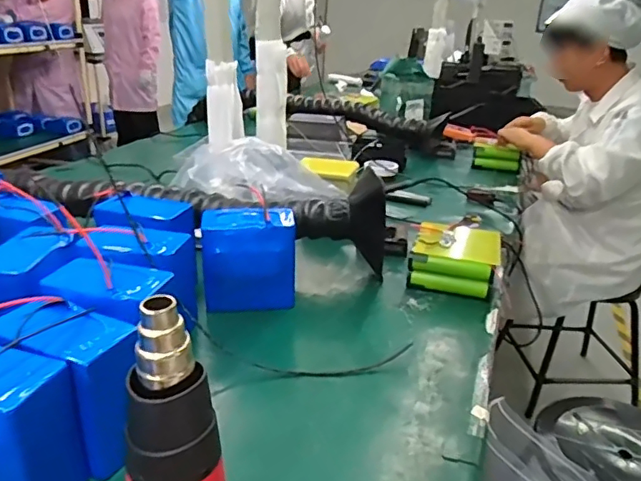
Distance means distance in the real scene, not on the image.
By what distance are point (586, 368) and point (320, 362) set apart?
155.8 cm

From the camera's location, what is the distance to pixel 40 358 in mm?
497

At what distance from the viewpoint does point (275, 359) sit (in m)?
0.799

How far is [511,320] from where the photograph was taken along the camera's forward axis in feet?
5.757

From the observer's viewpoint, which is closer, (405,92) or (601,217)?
(601,217)

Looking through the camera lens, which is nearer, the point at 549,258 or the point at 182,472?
the point at 182,472

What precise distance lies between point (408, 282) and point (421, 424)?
0.333 meters

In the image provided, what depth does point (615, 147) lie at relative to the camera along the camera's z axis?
4.319ft

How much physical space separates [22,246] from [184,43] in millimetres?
1900

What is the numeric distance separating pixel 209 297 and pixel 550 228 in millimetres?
1152

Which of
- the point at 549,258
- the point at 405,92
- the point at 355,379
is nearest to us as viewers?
the point at 355,379

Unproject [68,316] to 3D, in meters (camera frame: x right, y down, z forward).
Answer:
(-0.267, 0.080, 0.574)

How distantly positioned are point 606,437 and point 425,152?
104.7cm

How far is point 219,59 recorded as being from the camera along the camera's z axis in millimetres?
1088

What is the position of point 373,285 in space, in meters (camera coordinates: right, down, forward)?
(0.094, 0.080, 0.952)

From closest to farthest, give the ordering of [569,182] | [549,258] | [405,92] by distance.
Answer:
[569,182] < [549,258] < [405,92]

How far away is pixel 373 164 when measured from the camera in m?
1.476

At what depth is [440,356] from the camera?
0.748 meters

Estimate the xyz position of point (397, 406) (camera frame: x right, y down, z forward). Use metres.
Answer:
(0.093, 0.202, 0.658)

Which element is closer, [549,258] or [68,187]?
[68,187]

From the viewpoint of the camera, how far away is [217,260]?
2.626 feet

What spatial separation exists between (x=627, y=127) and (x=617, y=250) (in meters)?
0.358

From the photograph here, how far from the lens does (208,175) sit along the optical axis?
102.2 cm
